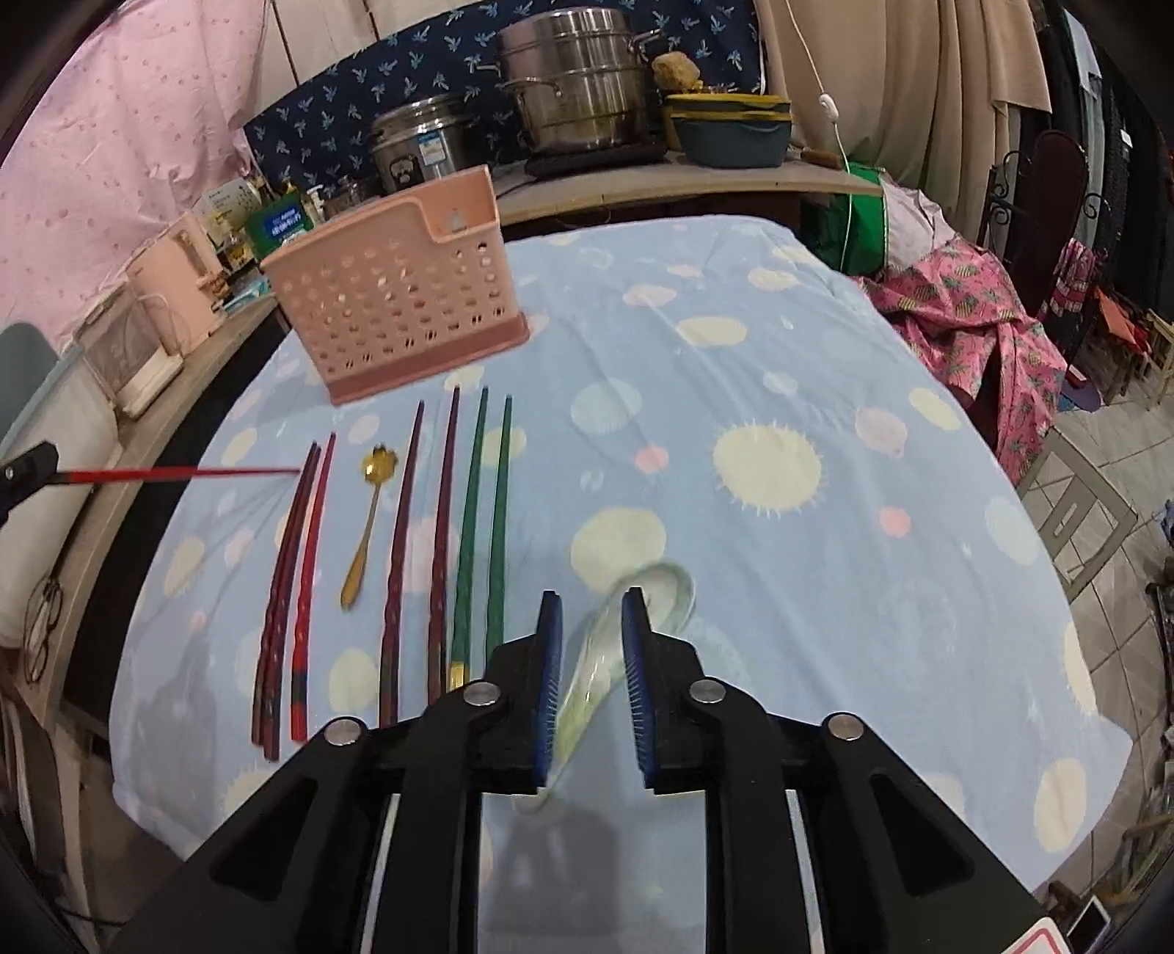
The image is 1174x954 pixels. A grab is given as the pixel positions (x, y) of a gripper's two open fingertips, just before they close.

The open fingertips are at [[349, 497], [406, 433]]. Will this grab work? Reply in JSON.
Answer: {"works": true}

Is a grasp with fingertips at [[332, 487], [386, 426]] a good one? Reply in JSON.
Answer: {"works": false, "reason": "misses"}

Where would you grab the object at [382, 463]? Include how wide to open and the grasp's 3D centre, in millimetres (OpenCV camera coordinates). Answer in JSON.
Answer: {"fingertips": [[354, 483], [406, 443]], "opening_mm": 46, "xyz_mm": [-143, -20, 287]}

